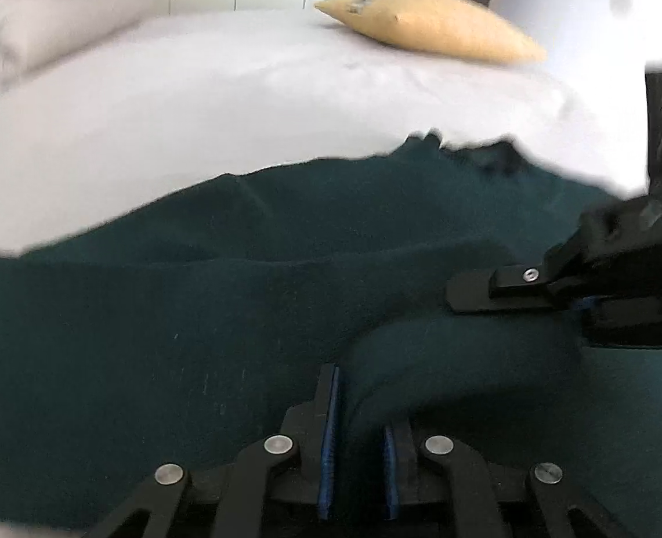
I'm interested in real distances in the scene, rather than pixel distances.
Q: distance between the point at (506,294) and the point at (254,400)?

4.0 inches

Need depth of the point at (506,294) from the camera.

4.8 inches

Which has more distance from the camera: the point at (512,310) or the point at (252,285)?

the point at (252,285)

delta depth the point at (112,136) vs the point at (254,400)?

9.3 inches

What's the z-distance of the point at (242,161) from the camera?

13.0 inches

